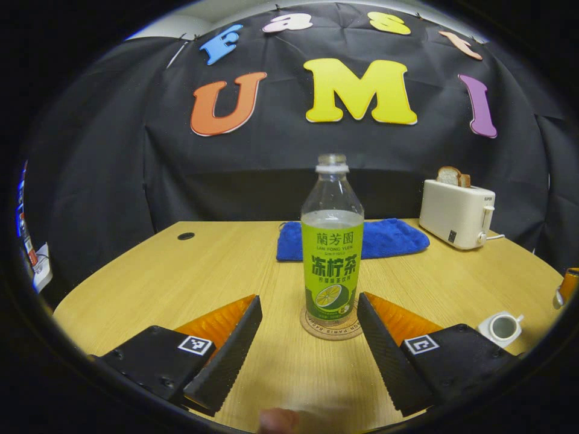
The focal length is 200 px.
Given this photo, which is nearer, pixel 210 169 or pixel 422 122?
pixel 422 122

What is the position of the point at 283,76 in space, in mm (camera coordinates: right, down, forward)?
(-33, -503, 457)

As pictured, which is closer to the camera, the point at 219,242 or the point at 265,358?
the point at 265,358

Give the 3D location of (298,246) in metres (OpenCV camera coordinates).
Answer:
(0.017, 0.068, 0.384)

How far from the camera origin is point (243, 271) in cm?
31.8

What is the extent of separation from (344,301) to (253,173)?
47.5 centimetres

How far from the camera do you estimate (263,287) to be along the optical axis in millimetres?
272

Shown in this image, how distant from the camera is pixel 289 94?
0.470 meters

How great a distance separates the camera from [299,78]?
1.470 ft

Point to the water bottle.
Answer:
[332,265]

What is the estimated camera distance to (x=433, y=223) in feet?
1.287

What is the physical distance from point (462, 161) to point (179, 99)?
1.070 m

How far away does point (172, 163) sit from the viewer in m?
0.598

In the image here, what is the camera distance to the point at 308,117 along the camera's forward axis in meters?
0.472

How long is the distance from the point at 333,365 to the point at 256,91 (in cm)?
72.9

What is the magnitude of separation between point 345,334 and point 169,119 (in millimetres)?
879

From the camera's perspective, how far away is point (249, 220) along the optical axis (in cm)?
61.2

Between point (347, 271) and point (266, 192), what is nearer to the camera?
point (347, 271)
